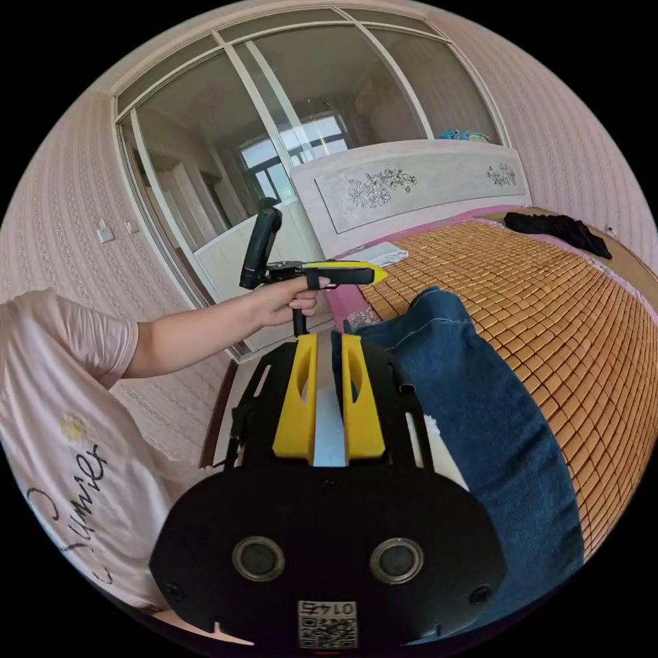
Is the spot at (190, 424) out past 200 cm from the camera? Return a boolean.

false

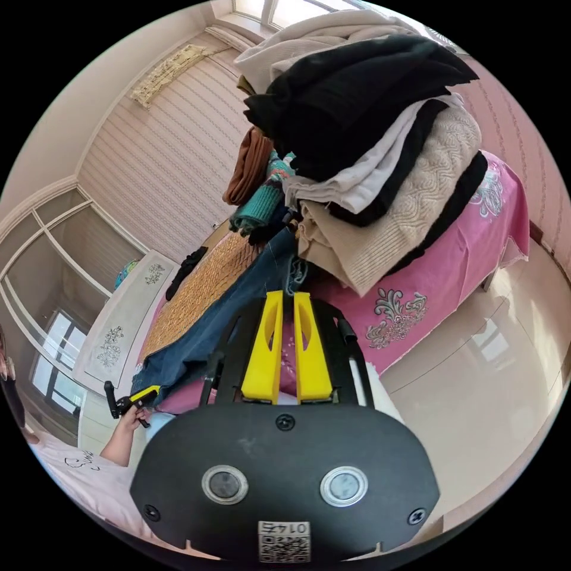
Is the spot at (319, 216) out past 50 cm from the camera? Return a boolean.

false

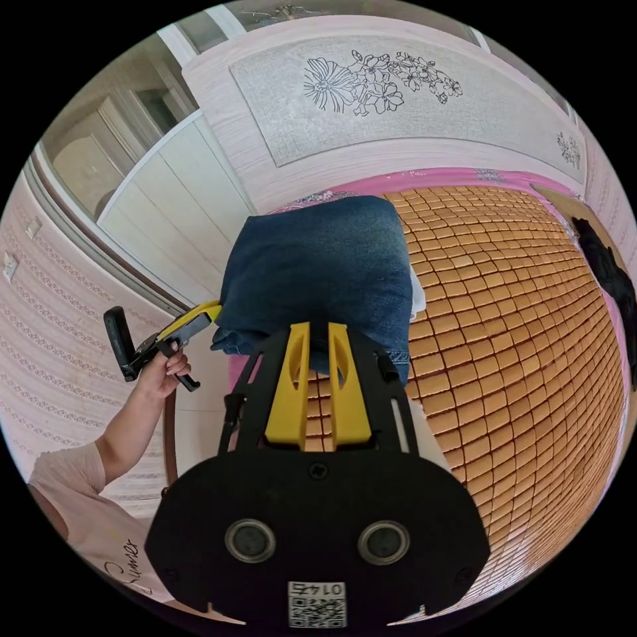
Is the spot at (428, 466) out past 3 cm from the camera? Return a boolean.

true

